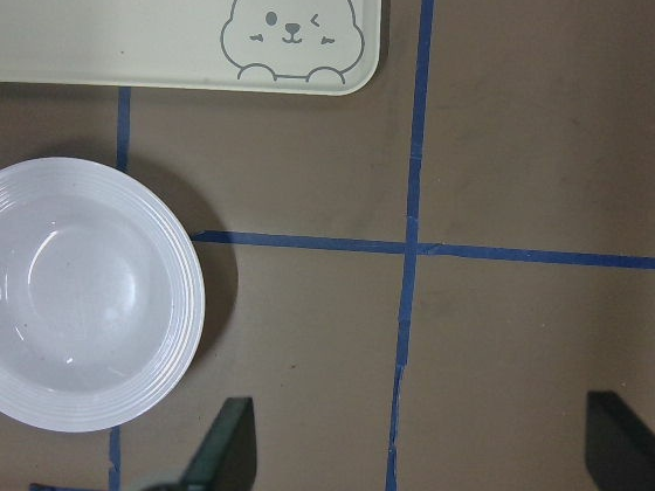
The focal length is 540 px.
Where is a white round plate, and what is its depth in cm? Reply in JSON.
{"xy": [81, 327], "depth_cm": 45.6}
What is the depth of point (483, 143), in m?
0.449
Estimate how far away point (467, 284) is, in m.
0.460
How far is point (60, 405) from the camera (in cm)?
44.4
